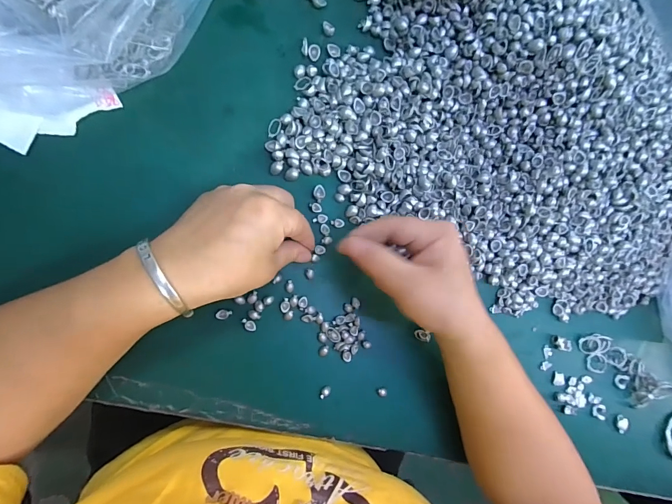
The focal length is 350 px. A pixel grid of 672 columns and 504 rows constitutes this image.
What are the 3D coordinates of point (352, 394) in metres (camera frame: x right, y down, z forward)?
(0.015, 0.127, 0.305)

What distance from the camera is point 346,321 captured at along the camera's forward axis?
1.008 ft

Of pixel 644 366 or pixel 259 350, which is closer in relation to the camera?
pixel 259 350

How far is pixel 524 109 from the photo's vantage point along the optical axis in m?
0.340

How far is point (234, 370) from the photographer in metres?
0.285

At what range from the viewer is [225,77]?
306 millimetres

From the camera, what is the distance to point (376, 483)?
9.91 inches

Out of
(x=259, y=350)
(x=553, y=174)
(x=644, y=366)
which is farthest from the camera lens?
(x=644, y=366)

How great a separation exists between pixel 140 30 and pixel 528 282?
0.400 metres

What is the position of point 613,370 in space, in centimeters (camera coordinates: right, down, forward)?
(30.2, 13.0, 36.8)

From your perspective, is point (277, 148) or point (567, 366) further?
point (567, 366)

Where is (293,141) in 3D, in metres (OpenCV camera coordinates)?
(-0.036, -0.093, 0.308)

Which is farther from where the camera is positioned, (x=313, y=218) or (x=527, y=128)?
(x=527, y=128)

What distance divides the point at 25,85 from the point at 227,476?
0.988ft

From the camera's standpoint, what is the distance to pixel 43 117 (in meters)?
0.268

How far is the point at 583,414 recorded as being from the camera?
0.354 m

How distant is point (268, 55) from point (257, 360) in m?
0.259

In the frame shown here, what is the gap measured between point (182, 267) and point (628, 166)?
16.11 inches

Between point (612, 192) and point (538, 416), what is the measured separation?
9.20 inches

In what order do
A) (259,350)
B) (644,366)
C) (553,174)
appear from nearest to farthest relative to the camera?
(259,350) → (553,174) → (644,366)

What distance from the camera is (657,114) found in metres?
0.333

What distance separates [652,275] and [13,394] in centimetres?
54.8

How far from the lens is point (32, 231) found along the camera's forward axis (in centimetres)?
27.8
